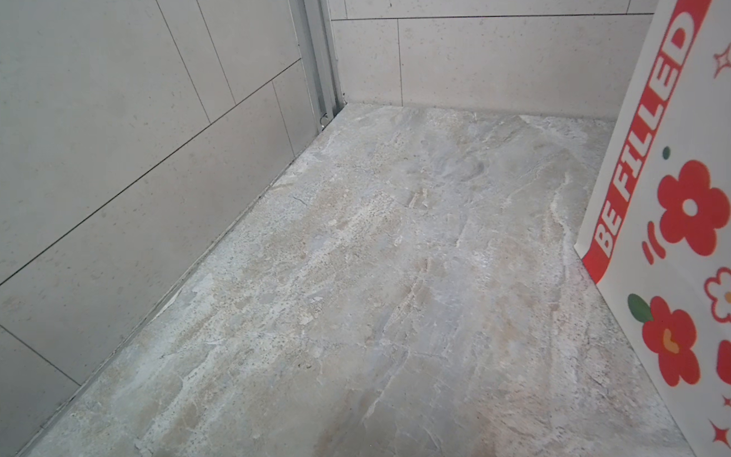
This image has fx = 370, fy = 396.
Input: How far off is point 724,411 from whoever took this picture in millimeters? Just the number.
Output: 131
Input: Need depth of point 624,380 from the camera. Answer in millimeters. Just the number.
Output: 174
Input: From where the camera stands, is point 727,203 or point 587,217 closer?
Output: point 727,203
Input: Range to point 554,28 in millimeters? Just the number.
Output: 368
Input: How far off is point 346,373 from whoever took this picture in millimeters? Just the number.
Output: 197
Input: In this photo, does point 356,15 lie less than 200 millimeters from the point the shot was taken from?
Output: No
Input: Determine the distance from point 587,217 to point 346,373. Answer in millimeters. Just the number.
Output: 167
